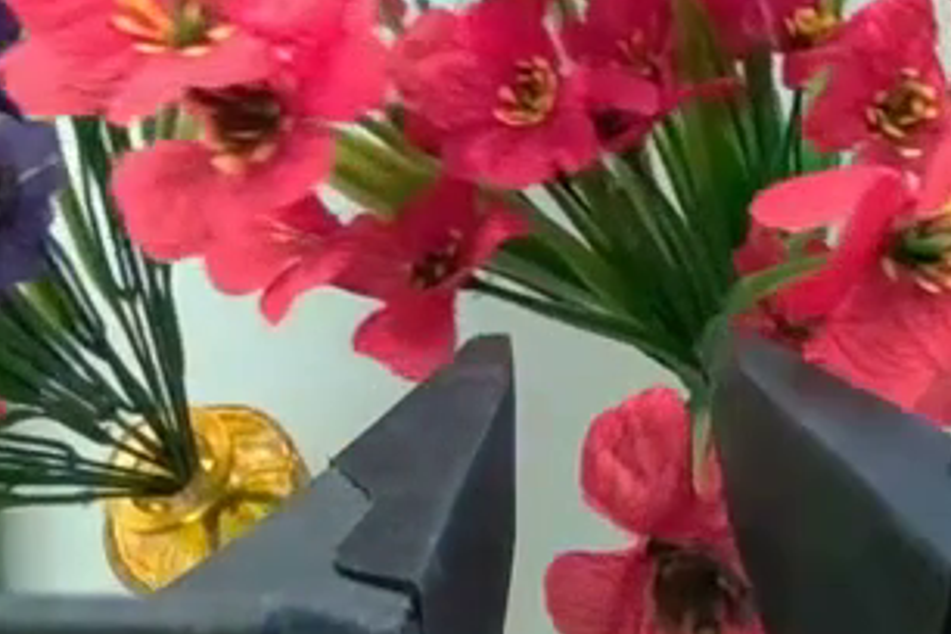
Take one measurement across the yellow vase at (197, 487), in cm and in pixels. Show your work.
Actual size ~ 7.4 cm
Opposite edges: (106, 560), (279, 422)
Size in the image = sqrt((279 - 106)**2 + (560 - 422)**2) = 221 px
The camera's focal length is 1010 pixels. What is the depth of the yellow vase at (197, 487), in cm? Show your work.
Depth = focal length * actual size / size in the image = 1010 * 7.4 / 221 = 33.8 cm
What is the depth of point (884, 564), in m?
0.067
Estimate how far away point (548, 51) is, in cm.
15.5
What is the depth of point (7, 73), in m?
0.094
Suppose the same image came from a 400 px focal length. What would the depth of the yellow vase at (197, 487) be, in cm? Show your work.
Depth = focal length * actual size / size in the image = 400 * 7.4 / 221 = 13.4 cm
